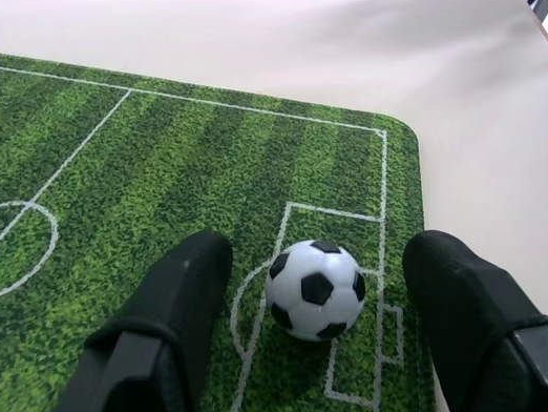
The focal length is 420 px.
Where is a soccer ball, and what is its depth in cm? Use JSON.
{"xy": [315, 286], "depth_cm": 9.0}
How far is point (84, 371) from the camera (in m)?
0.061
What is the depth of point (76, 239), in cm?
11.7
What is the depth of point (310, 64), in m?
0.211
